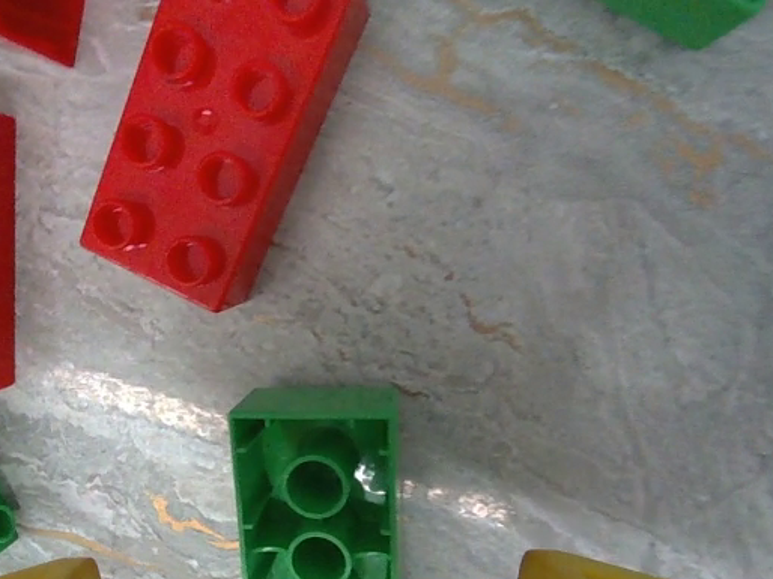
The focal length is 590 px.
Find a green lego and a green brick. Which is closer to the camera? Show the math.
Green lego: pixel (313, 450), depth ≈ 11.6 cm
Green brick: pixel (691, 23), depth ≈ 9.5 cm
Compare the depths: 9.5 < 11.6
Closer: green brick
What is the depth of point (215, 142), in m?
0.105
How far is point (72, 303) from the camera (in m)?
0.139
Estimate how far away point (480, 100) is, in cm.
11.3
